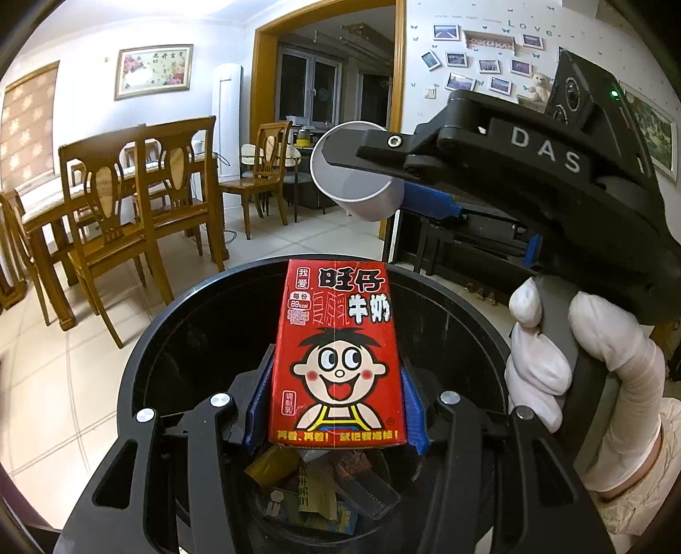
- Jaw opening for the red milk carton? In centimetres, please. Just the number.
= 4.8
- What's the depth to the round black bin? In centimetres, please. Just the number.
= 23.2
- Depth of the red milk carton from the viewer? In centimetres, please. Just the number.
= 9.3
